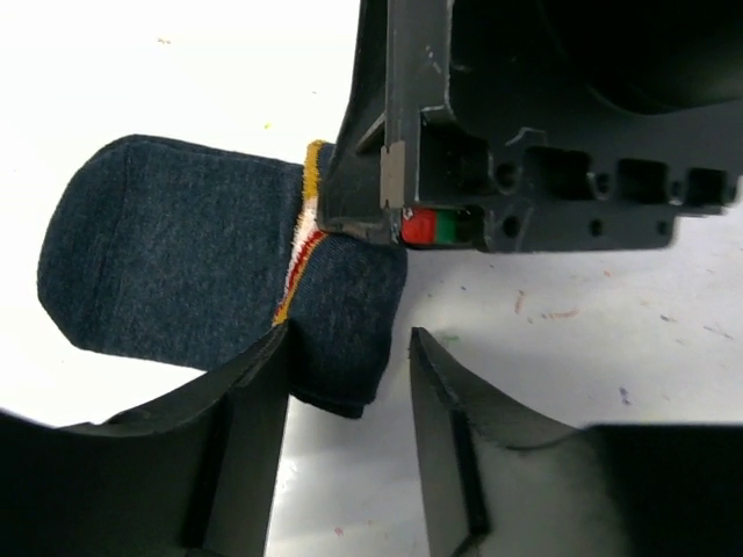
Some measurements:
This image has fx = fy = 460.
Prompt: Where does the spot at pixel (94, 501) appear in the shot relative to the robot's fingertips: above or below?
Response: below

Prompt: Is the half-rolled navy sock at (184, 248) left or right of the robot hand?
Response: left

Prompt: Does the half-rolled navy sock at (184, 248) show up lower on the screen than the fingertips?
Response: no

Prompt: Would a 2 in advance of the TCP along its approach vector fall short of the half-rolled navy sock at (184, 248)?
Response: no

